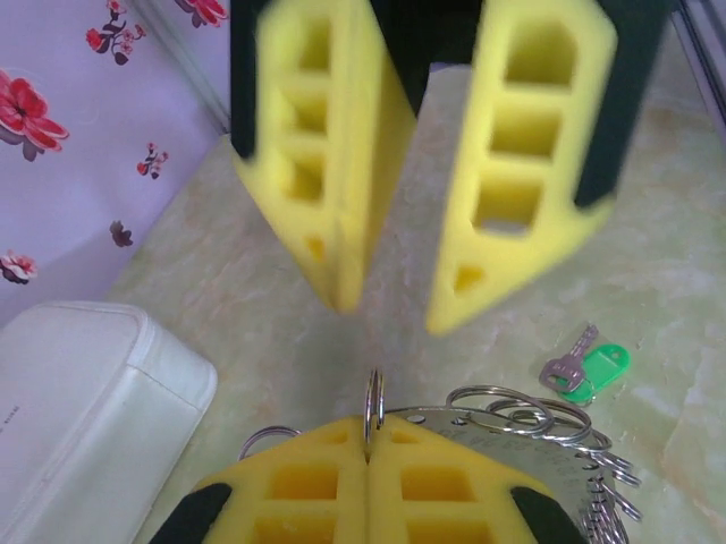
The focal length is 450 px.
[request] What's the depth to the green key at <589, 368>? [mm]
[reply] 275
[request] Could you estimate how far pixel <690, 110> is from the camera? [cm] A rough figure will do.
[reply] 39
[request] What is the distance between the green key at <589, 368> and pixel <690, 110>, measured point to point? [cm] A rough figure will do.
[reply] 27
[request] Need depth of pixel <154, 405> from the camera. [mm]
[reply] 344
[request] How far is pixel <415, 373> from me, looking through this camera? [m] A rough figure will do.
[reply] 0.33
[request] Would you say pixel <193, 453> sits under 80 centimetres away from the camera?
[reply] Yes
